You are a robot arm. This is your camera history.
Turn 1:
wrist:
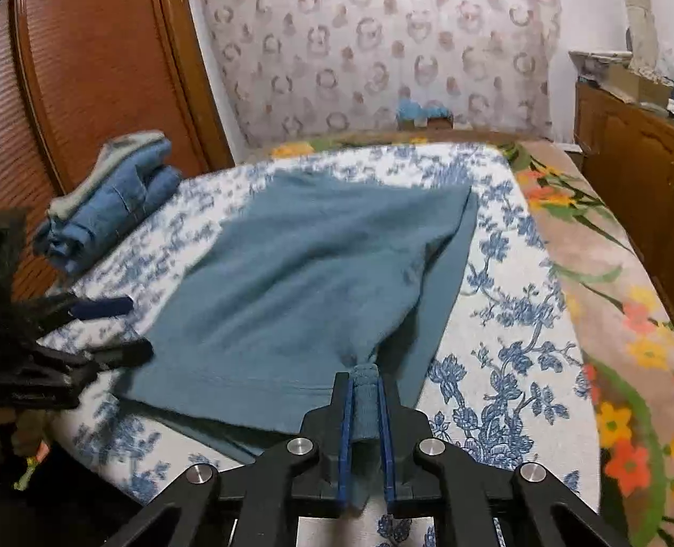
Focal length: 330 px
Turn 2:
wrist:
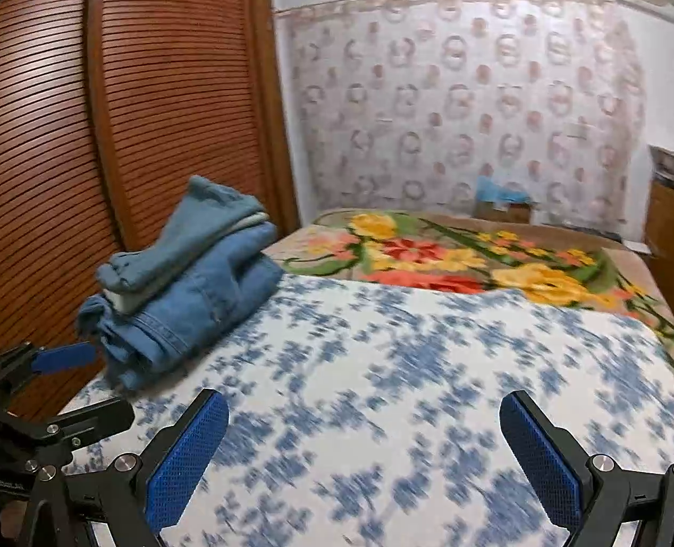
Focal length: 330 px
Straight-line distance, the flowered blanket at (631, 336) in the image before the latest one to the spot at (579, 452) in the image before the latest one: 50.9cm.
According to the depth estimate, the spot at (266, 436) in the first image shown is 16.3cm from the camera.
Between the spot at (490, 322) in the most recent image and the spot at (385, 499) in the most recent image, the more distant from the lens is the spot at (490, 322) in the most recent image.
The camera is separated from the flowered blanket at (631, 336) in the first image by 42.3cm.
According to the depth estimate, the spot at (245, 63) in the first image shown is 201.2cm from the camera.
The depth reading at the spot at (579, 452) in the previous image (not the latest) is 11.7cm.
